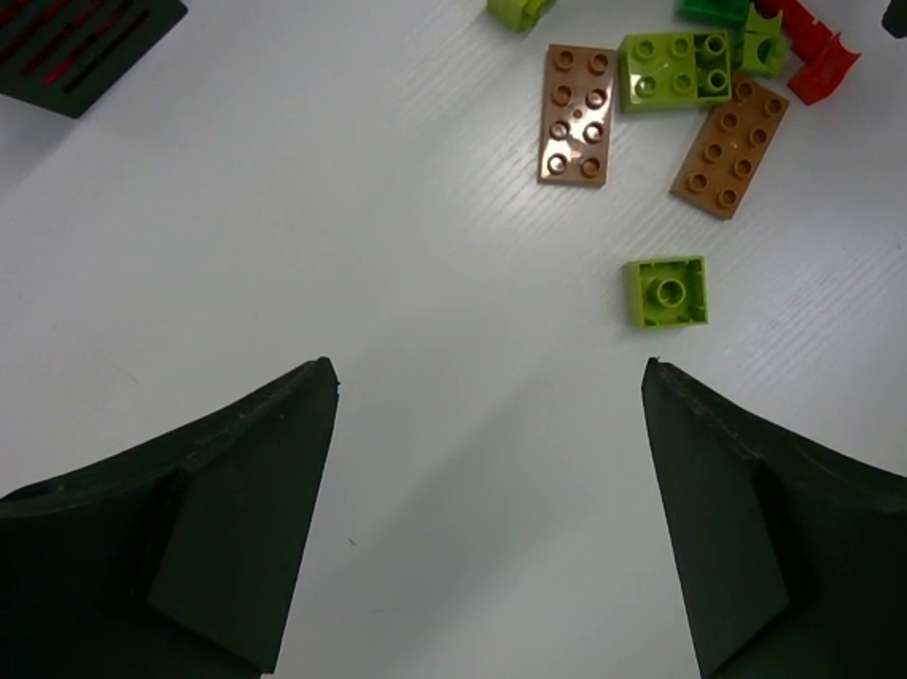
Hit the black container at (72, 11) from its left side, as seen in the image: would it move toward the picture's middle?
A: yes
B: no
A
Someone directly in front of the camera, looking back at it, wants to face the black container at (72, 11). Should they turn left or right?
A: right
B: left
A
